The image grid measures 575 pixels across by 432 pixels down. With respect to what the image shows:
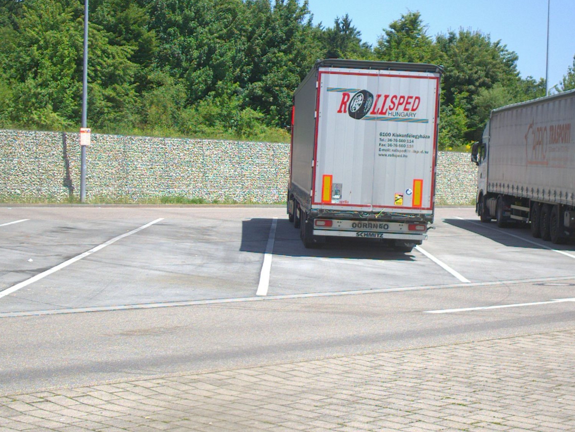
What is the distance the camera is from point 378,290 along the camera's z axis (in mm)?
20379

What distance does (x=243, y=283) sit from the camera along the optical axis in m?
20.7

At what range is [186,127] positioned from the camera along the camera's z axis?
5584 cm

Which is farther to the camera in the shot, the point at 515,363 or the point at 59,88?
the point at 59,88

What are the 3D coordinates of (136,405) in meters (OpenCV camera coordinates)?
(-0.96, 1.19, 8.27)

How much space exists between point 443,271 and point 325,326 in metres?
10.2

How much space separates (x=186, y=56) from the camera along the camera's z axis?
185 ft

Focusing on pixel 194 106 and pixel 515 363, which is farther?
pixel 194 106

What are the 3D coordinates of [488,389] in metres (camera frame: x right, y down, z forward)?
(1.43, 1.22, 9.28)

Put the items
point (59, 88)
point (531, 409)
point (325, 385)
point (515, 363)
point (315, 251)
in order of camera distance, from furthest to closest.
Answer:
point (59, 88) → point (315, 251) → point (515, 363) → point (325, 385) → point (531, 409)

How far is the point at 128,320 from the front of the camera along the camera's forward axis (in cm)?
1517

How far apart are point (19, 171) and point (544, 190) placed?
1926 centimetres

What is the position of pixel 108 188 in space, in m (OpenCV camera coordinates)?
(-6.72, -1.02, 49.15)

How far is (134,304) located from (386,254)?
11520 mm

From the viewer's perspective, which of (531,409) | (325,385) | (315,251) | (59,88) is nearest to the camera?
(531,409)

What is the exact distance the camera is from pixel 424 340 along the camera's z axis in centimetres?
1322

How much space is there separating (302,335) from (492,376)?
3.84 metres

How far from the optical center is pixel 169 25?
2242 inches

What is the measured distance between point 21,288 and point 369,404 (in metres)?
10.8

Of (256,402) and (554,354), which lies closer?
(256,402)

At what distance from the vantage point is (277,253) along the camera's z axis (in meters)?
27.2

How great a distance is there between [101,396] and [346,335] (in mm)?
5440

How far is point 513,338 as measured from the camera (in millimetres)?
13370
